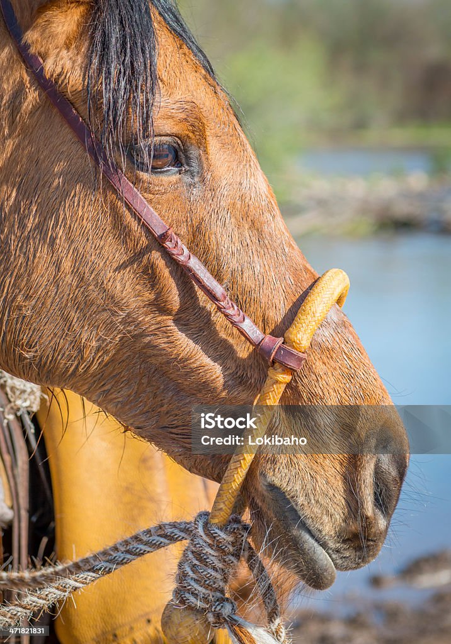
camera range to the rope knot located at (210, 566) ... 36 inches
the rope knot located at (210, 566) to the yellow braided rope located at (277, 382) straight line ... 7 inches
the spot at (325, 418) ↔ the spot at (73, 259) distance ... 11 inches
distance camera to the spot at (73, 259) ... 36 inches
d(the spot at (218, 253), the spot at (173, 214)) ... 2 inches
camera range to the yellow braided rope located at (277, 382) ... 35 inches
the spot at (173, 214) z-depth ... 36 inches
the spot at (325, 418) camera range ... 36 inches
